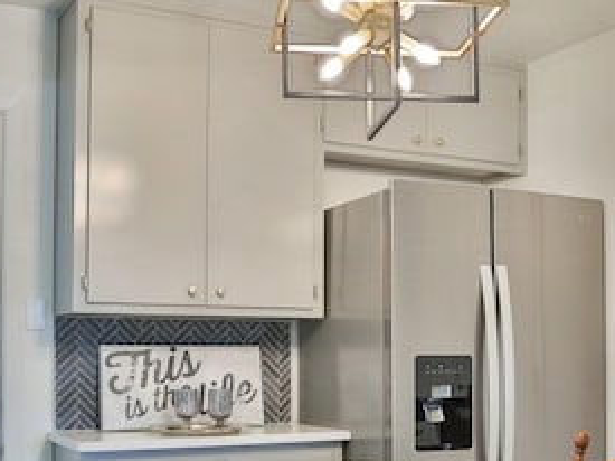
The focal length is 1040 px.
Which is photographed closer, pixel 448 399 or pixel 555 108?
pixel 448 399

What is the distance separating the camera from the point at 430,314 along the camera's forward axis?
3.58 metres

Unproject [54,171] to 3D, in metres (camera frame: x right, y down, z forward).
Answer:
(-0.89, -0.21, 3.84)

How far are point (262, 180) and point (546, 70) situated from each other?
134cm

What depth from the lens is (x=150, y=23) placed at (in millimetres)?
3721

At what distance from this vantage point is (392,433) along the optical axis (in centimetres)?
346

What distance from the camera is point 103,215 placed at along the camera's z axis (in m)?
3.62

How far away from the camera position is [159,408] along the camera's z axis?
390 centimetres

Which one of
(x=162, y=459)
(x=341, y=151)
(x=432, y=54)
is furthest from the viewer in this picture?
(x=341, y=151)

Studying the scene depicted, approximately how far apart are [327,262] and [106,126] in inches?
37.9

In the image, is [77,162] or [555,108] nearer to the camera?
[77,162]

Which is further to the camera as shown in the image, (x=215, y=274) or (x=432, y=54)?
(x=215, y=274)

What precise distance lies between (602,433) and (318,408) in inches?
42.7

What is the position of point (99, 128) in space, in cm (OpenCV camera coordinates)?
(-70, -34, 363)

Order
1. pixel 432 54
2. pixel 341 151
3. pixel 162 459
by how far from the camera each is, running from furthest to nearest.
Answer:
pixel 341 151 → pixel 162 459 → pixel 432 54

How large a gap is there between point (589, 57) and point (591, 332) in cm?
109

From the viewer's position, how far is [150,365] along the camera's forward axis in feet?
12.9

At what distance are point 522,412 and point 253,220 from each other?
1.20 m

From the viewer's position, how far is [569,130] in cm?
418

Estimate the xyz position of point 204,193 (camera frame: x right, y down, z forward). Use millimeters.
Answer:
(-360, -129, 3760)

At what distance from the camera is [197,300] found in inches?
147

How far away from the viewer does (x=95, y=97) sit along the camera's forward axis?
11.9ft

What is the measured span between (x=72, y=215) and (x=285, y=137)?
825 millimetres
